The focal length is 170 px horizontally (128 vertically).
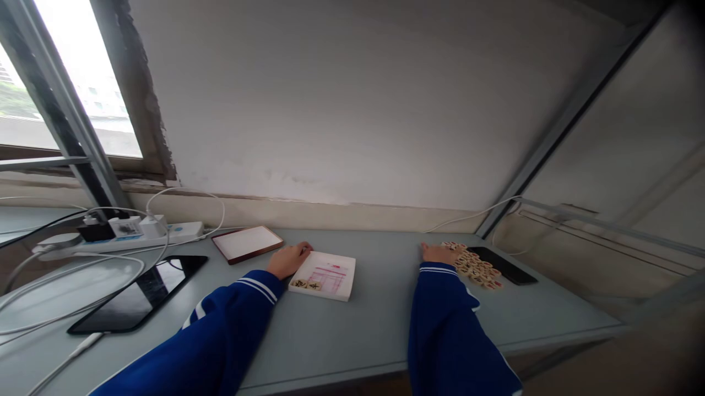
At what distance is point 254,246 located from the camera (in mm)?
408

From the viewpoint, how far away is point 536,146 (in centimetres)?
55.0

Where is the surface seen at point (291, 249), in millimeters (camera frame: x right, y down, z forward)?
(-134, 146, 385)

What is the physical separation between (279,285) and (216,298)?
94 millimetres

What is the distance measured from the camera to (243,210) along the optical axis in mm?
495

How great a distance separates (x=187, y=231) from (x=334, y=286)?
0.40 metres

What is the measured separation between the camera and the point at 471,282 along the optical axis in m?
0.41

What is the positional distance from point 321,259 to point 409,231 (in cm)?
37.2

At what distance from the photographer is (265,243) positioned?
42.2 centimetres

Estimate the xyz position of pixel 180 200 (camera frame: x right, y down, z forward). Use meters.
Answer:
(-0.493, 0.003, 0.498)

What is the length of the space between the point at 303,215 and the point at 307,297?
28.5 cm

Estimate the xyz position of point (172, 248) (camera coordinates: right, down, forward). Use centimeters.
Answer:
(-41.8, 15.0, 40.3)

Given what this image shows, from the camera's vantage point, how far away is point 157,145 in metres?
0.39

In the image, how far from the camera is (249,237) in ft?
1.45

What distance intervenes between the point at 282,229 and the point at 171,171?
0.34m

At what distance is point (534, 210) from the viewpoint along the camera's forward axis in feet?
2.34

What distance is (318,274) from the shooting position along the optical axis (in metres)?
0.38

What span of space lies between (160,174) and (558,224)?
122.8 cm
